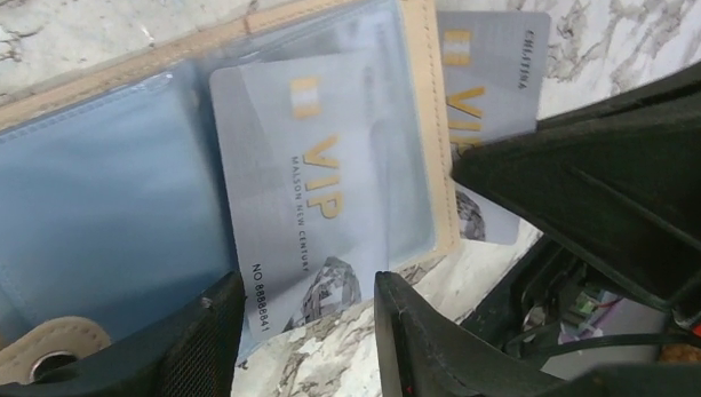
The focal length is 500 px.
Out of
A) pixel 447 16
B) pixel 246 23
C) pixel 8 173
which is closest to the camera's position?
pixel 8 173

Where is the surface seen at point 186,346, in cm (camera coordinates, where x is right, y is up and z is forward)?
(-3.0, -2.7, 8.7)

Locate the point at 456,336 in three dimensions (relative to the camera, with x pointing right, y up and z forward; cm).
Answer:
(2.0, -2.6, 9.4)

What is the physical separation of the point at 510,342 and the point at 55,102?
29.4 cm

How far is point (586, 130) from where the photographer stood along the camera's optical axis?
0.503ft

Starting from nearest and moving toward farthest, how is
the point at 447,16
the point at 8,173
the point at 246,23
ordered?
the point at 8,173, the point at 246,23, the point at 447,16

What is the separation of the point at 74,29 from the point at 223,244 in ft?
0.22

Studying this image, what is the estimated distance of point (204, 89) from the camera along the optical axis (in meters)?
0.13

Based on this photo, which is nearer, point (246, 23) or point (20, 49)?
point (20, 49)

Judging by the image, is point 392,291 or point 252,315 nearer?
point 392,291

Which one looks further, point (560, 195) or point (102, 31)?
point (560, 195)

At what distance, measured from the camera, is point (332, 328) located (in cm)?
20.5

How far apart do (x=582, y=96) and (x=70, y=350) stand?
30.0cm

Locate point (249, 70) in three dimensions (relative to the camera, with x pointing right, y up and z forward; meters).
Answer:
(-0.027, 0.034, 0.134)

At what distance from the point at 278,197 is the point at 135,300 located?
4.9 cm

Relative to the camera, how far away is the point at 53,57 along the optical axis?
0.11 metres

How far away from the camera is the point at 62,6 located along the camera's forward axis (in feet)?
0.36

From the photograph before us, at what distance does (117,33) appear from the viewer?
119mm

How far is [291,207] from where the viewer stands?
0.500ft

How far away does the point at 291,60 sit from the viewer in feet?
0.46

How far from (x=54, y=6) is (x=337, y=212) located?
9.5 centimetres

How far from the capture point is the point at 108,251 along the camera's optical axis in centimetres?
12.2

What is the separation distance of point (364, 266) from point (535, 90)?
0.08 m
